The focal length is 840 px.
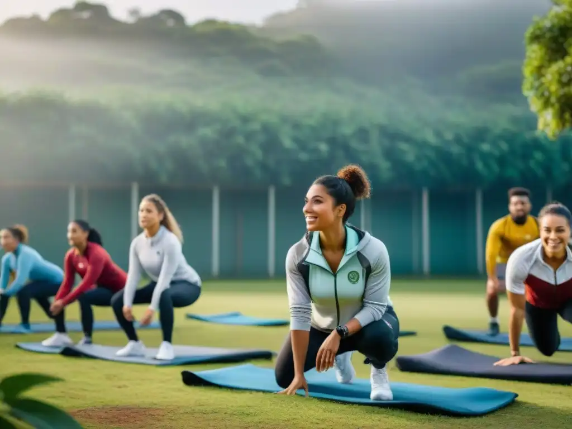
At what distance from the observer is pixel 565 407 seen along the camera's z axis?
13.6 ft

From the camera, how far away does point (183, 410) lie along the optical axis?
4.03 meters

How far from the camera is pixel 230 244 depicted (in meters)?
20.3

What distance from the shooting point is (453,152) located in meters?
21.0

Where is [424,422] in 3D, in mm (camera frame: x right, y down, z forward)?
(614, 921, 3748)

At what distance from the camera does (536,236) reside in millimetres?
7539

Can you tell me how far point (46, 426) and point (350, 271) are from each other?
294cm

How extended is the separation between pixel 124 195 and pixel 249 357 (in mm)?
14327

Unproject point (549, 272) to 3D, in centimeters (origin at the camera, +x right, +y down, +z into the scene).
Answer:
(162, 36, 520)

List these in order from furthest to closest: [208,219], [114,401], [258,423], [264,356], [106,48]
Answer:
[106,48] > [208,219] > [264,356] > [114,401] > [258,423]

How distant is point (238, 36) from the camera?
53.6 m

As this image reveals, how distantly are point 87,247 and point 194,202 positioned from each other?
13525 millimetres

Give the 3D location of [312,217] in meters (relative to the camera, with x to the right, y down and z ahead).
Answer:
(0.13, 0.01, 4.00)

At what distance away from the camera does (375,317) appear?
4.14 m

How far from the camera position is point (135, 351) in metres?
6.12

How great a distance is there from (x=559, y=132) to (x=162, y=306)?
8.37 metres

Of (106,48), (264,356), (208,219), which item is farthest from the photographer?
(106,48)

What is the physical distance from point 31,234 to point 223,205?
4504 millimetres

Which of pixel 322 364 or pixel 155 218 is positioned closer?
pixel 322 364

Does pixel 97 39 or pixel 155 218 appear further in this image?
pixel 97 39

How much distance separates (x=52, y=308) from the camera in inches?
262

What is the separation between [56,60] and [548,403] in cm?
4123

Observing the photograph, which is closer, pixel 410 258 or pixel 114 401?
pixel 114 401
